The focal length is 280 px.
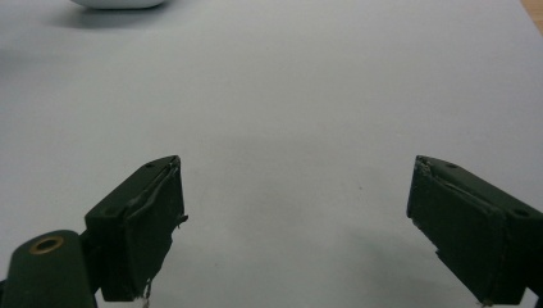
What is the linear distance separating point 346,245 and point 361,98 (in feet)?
0.325

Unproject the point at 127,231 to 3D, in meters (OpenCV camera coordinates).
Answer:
(-0.032, 0.017, 0.062)

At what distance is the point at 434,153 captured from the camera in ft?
0.481

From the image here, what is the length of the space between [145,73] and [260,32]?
102 mm

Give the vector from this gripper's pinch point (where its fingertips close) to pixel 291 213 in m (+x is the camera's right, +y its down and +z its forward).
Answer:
(0.001, 0.019, 0.017)

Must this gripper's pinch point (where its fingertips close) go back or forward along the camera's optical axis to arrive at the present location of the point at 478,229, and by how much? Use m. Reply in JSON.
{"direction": "back", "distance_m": 0.046}

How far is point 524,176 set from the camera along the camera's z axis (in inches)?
5.31

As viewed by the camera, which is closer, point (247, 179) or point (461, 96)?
point (247, 179)

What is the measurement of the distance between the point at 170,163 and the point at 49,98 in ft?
0.587

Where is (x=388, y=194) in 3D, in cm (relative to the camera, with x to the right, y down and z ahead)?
(5.7, 1.9, 13.3)

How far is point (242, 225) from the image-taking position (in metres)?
0.127

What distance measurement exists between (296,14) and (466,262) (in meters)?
0.248

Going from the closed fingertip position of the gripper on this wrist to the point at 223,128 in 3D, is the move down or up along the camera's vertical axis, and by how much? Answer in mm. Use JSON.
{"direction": "up", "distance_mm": 24}

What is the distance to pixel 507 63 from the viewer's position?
0.193m

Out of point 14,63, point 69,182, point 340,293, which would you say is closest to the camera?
point 340,293

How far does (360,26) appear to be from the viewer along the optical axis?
9.36 inches

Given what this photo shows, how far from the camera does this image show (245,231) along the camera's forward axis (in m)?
0.125

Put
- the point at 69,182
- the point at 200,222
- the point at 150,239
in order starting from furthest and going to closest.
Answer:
1. the point at 69,182
2. the point at 200,222
3. the point at 150,239

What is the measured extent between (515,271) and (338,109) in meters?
0.124

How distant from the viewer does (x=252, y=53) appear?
0.220 m

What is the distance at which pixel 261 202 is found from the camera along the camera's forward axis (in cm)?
13.4

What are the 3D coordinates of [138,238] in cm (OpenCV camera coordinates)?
(-3.1, 2.0, 6.6)

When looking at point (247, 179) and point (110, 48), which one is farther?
point (110, 48)

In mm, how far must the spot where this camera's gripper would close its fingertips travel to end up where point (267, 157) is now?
41

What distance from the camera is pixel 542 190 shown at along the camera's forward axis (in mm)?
130

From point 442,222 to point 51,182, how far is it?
183mm
